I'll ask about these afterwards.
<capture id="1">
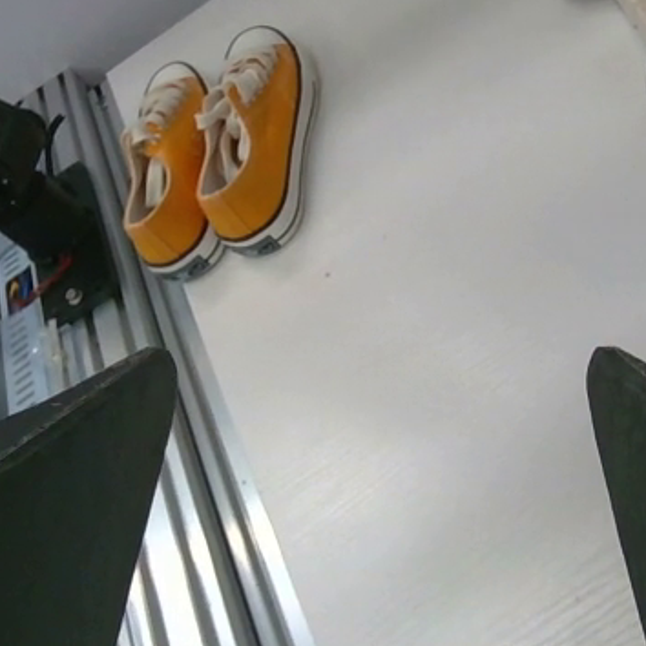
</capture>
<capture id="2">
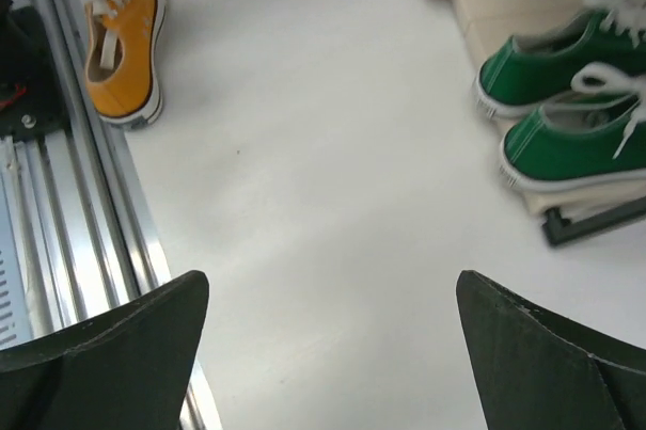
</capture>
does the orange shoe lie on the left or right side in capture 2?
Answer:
left
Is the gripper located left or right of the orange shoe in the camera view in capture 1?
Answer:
right
